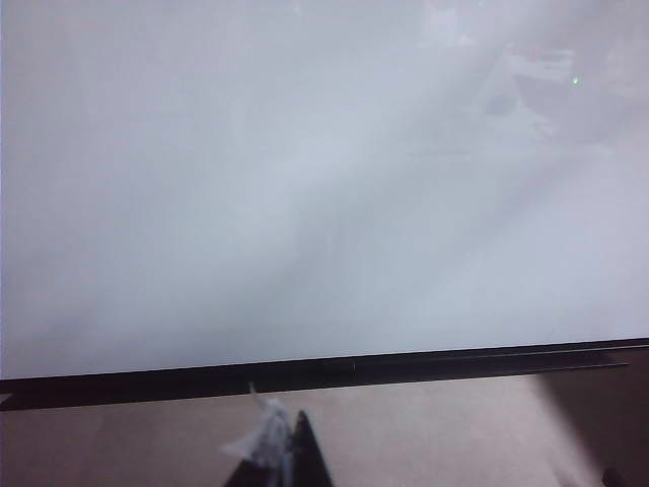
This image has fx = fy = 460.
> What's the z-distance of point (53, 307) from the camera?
42 cm.
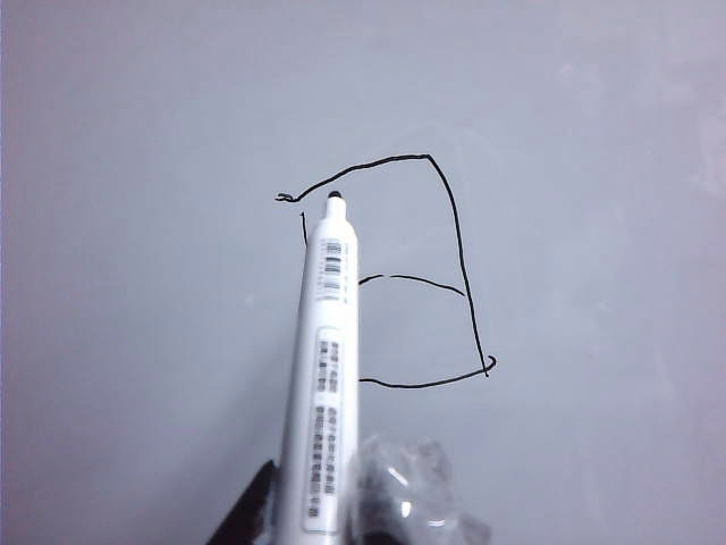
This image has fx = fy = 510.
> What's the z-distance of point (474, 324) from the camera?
32 cm.
